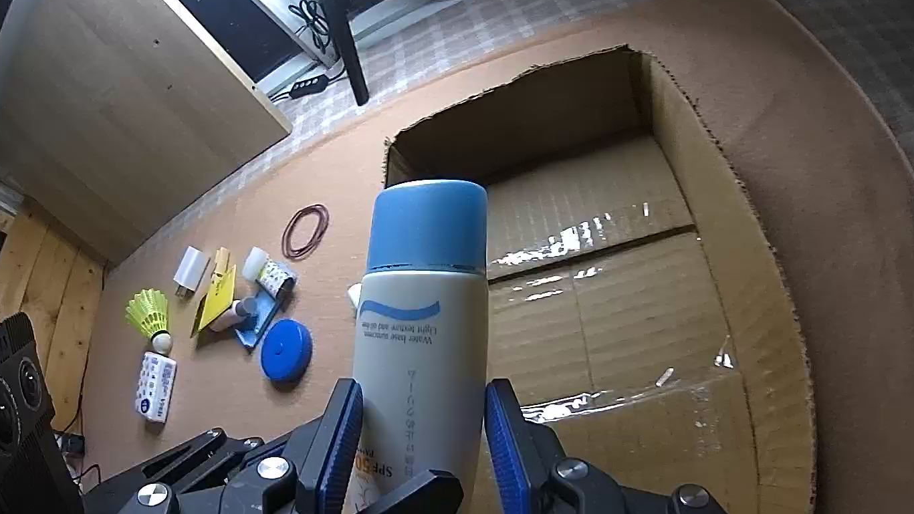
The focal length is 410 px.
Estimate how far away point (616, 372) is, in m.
0.19
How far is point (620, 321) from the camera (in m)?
0.20
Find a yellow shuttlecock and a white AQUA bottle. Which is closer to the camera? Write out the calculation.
Yellow shuttlecock: at (146, 310), depth ~ 42.9 cm
White AQUA bottle: at (424, 301), depth ~ 11.7 cm
Compare the depths: 11.7 < 42.9
Closer: white AQUA bottle
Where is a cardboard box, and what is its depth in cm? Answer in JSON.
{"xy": [644, 328], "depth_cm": 18.8}
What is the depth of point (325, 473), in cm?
7.9
